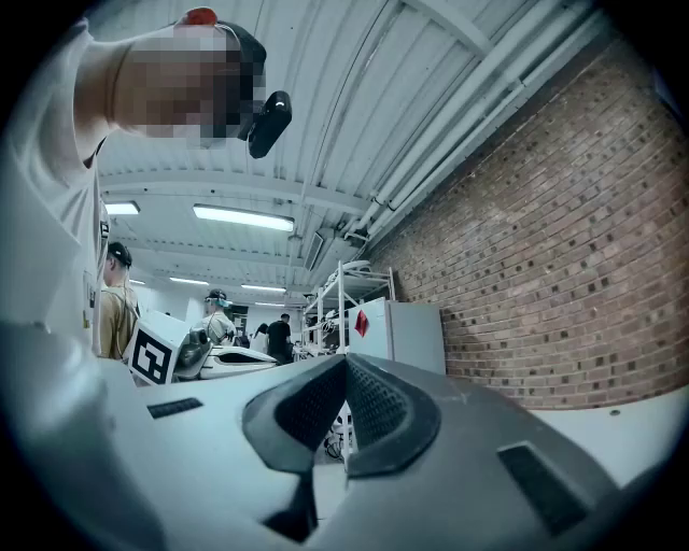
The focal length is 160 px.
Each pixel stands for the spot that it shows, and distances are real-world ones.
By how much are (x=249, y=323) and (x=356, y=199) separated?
411.9cm

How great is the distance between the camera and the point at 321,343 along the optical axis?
2129 mm

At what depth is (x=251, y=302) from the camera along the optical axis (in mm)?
3997

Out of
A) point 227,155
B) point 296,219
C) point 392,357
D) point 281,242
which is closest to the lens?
point 392,357

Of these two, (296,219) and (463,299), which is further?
(296,219)

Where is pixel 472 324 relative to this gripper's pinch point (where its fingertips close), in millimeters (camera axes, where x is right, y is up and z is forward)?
(879, -285, 843)

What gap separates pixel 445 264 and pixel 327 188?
152.9 centimetres

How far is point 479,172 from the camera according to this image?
0.918 metres

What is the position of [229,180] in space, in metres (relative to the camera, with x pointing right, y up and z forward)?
(-1.255, 1.030, 1.388)

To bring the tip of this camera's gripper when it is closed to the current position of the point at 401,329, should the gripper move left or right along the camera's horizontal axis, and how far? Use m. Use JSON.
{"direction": "right", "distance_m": 0.344}

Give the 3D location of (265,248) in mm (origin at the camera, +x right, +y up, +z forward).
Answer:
(-1616, 555, 3032)

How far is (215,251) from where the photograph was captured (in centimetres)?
285.1

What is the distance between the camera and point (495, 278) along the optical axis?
0.830 metres

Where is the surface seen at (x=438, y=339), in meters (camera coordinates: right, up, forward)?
(0.679, -0.470, 1.070)

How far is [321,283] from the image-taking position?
3907mm

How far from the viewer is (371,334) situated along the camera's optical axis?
1024mm

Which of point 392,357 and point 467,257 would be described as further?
point 467,257

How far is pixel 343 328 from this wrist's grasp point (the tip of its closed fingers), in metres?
1.332

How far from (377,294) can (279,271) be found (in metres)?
2.684

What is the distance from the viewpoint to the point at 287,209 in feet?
6.827

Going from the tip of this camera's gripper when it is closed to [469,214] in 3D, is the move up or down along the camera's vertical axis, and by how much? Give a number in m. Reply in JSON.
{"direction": "up", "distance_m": 0.517}

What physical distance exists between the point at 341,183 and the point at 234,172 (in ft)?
4.100

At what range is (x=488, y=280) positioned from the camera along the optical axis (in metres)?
0.878

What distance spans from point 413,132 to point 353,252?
178.6 centimetres

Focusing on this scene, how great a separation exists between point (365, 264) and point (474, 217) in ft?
3.598

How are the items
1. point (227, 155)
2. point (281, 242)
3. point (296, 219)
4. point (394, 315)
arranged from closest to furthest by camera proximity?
point (394, 315) → point (227, 155) → point (296, 219) → point (281, 242)
